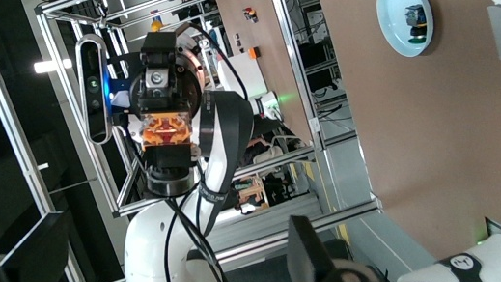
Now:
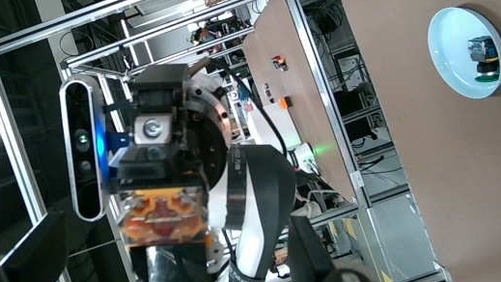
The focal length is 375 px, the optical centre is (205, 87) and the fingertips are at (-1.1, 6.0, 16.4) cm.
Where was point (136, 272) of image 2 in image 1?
[149, 161]
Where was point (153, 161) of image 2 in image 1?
[159, 97]
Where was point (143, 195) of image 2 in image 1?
[155, 116]
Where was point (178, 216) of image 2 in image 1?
[175, 129]
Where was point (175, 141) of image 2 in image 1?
[170, 86]
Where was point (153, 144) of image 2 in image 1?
[157, 87]
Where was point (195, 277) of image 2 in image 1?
[184, 163]
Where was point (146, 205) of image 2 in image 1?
[156, 122]
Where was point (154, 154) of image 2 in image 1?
[157, 93]
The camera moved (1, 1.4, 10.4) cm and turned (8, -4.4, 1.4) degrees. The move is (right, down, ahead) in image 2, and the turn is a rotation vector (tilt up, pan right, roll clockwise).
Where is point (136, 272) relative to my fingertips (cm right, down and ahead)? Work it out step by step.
In image 1: (149, 161)
Lens distortion: small
Corrected for the turn = (149, 161) rotated by (-8, 4.4, -1.4) degrees = (179, 218)
Shift in y = 218 − 272 = -54 px
Pixels from centre = 218 − 87 = 131 px
Depth = (focal length × move down − pixels from centre × move ahead) / shift = (375 × 1.4 − 131 × 10.4) / (-54) = (525 − 1362.4) / (-54) = -837.4 / (-54) = 15.5 cm
Right of the camera = (x − centre x) × depth / focal length = (136 − 205) × 15.5 / 375 = -2.9 cm
Down from the camera = (y − centre y) × depth / focal length = (272 − 87) × 15.5 / 375 = 7.6 cm
Offset = (right, down, depth) − fingertips = (-2.9, 7.6, 15.5) − (-1.1, 6.0, 16.4) = (-1.8, 1.6, -0.9) cm
Between the fingers? maybe
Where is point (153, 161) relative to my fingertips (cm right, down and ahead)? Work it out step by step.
In image 1: (159, 97)
Lens distortion: small
Corrected for the turn = (159, 97) rotated by (-8, 4.4, -1.4) degrees = (189, 151)
Shift in x = 189 − 153 = 36 px
Pixels from centre = 189 − 205 = -16 px
Depth = (focal length × move right − pixels from centre × move ahead) / shift = (375 × 1 − (-16) × 10.4) / 36 = (375 − (-166.4)) / 36 = 541.4 / 36 = 15.0 cm
Right of the camera = (x − centre x) × depth / focal length = (153 − 205) × 15.0 / 375 = -2.1 cm
Down from the camera = (y − centre y) × depth / focal length = (161 − 87) × 15.0 / 375 = 3.0 cm
Offset = (right, down, depth) − fingertips = (-2.1, 3.0, 15.0) − (-1.1, 6.0, 16.4) = (-1.0, -3.0, -1.4) cm
Between the fingers? no
